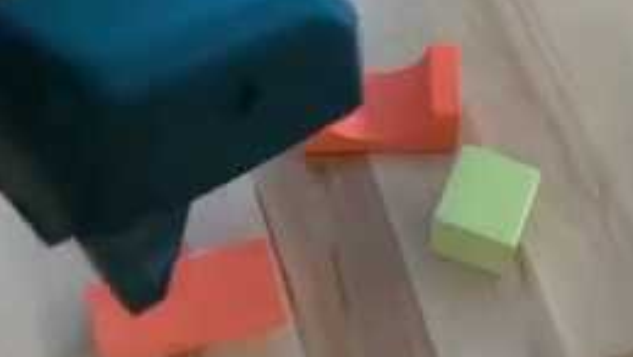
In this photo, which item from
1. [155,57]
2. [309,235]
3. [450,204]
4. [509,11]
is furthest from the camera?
[509,11]

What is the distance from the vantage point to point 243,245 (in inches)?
11.05

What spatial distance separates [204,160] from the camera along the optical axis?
0.445 feet

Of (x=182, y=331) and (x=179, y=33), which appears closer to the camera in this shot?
(x=179, y=33)

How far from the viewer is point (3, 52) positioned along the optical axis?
0.451ft

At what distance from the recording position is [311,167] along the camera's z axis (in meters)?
0.309

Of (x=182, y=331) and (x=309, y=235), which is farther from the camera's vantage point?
(x=309, y=235)

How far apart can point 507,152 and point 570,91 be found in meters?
0.040

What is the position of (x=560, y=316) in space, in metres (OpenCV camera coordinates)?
(0.088, 0.049, 0.274)

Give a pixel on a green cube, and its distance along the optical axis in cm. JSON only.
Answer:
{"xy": [487, 211], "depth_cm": 26.5}

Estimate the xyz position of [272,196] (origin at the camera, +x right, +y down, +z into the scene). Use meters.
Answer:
(-0.015, 0.007, 0.305)

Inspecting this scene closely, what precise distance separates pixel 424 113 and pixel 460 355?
0.089 meters

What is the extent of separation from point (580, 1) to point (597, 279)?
12.7 centimetres

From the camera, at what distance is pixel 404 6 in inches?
13.38

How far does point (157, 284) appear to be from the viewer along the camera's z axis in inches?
8.81

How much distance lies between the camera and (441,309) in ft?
0.917

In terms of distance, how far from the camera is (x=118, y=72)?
12.4 cm

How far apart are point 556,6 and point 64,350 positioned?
0.768 ft
